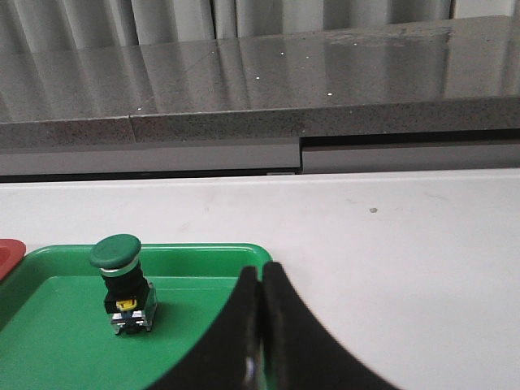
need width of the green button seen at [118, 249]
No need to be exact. 4 cm
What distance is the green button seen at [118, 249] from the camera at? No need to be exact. 30 cm
